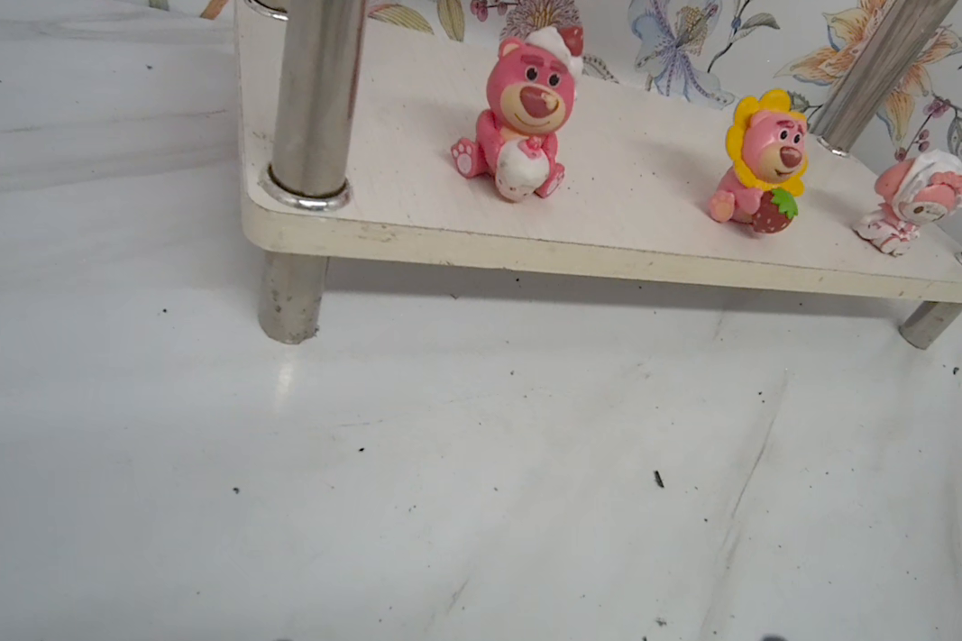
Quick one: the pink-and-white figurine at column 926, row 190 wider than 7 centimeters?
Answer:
No
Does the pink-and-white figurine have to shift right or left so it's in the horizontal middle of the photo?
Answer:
left
